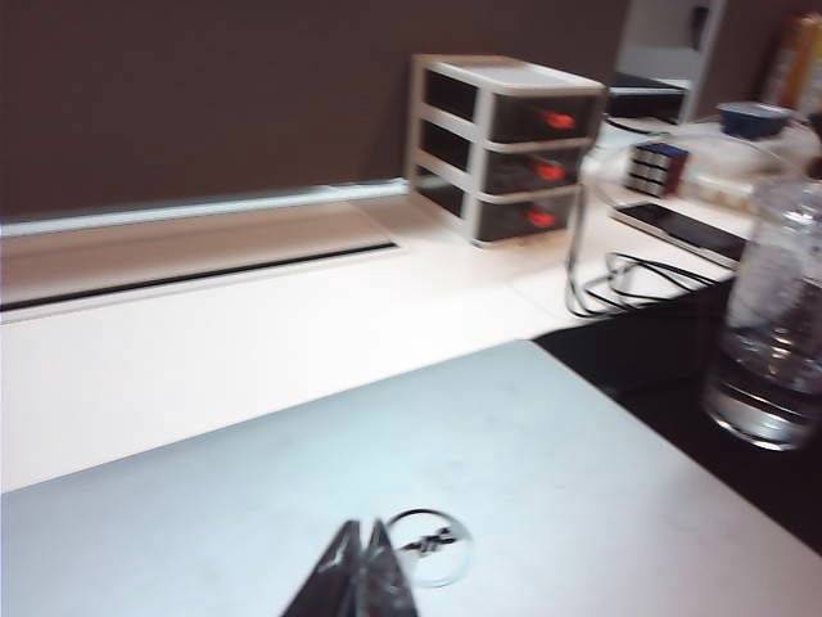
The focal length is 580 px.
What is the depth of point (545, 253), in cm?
60.4
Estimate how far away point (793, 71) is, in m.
0.899
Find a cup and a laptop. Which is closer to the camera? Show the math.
Cup: pixel (772, 321), depth ≈ 33.8 cm
Laptop: pixel (513, 474), depth ≈ 29.9 cm
Depths: 29.9 < 33.8
Closer to the camera: laptop
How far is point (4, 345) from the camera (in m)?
0.386
